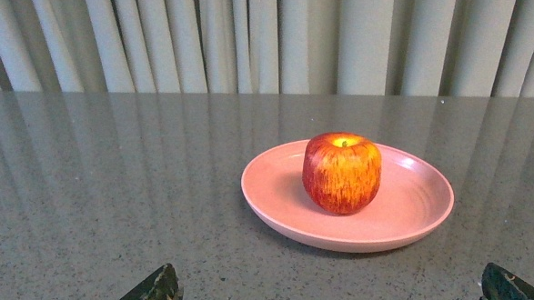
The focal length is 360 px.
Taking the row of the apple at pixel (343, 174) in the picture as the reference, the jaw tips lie below it.
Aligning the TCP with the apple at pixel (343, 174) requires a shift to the right.
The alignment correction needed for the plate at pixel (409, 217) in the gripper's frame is 0.099 m to the right and 0.115 m down.
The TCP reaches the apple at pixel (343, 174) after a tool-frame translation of 0.034 m to the right, 0.066 m down and 0.187 m forward.
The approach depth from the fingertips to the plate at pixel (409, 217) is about 0.196 m.
